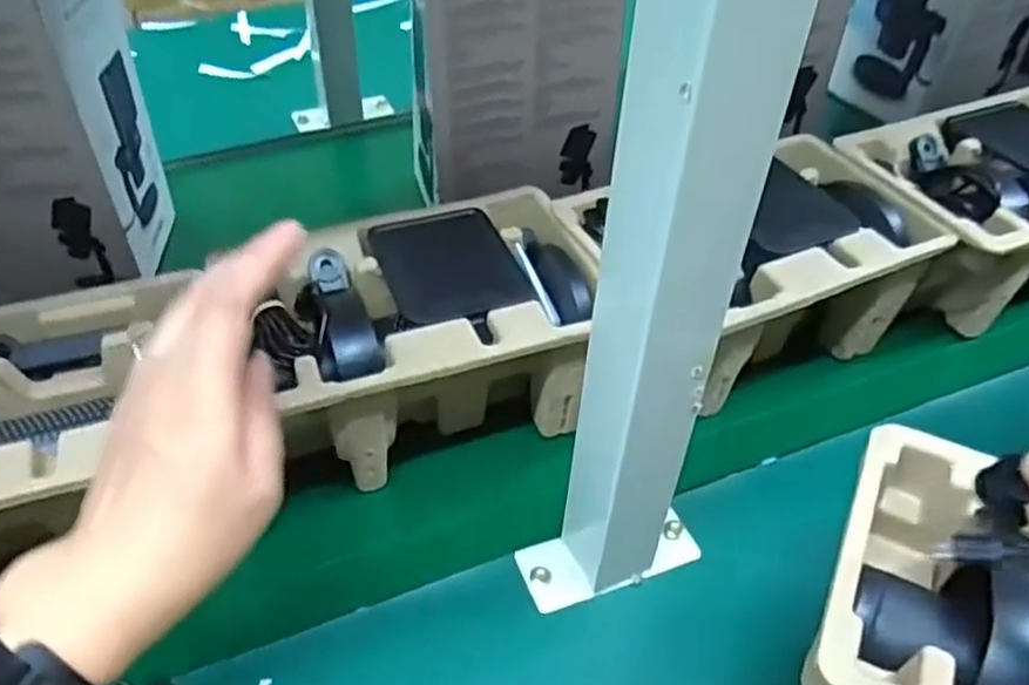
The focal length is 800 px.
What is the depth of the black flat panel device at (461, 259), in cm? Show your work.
Opposite edges: (388, 288), (510, 251)
Real span: about 7.9 cm
Span in pixels = sqrt((510 - 388)^2 + (288 - 251)^2) = 127 px
Distance = focal length * real span / span in pixels = 800 * 7.9 / 127 = 49.8 cm
